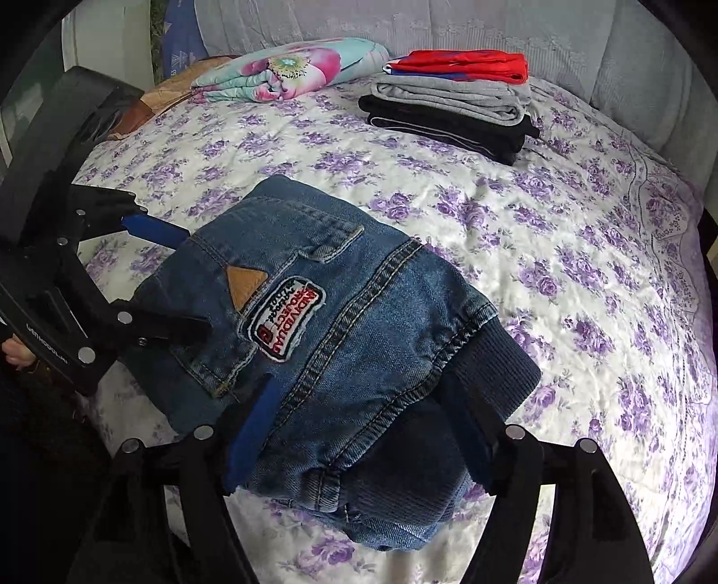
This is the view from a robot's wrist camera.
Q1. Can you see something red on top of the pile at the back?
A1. Yes, there is a red item on top of the pile.

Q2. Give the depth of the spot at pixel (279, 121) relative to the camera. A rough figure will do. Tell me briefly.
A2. The range from the camera to the spot at pixel (279, 121) is 394 millimeters.

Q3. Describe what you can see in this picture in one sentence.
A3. Black gripper arms with blue tips surround a folded blue denim garment on a white cloth with purple flowers, with a stack of red, grey and black clothes and a floral-patterned bundle behind it.

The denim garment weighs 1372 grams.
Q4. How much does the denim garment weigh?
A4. The denim garment weighs 1372 grams.

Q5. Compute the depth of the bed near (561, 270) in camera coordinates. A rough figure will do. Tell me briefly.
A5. The distance between the lens and the bed near (561, 270) is 233 millimeters.

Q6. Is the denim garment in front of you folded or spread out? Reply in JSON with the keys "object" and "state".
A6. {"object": "denim garment", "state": "folded"}

